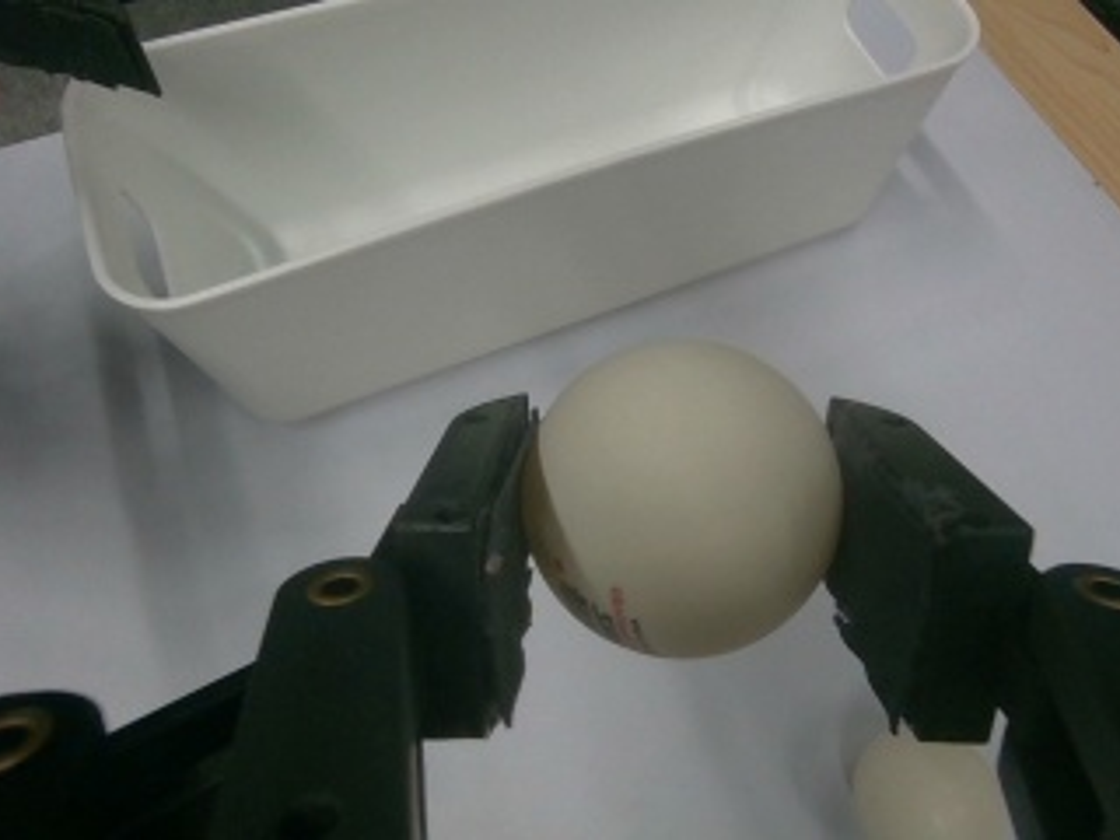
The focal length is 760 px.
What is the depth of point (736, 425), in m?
0.073
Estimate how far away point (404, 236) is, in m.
0.208
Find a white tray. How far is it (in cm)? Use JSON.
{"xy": [418, 176], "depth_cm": 31.6}
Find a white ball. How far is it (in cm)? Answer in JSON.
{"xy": [680, 467], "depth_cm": 7.1}
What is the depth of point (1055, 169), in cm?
34.7
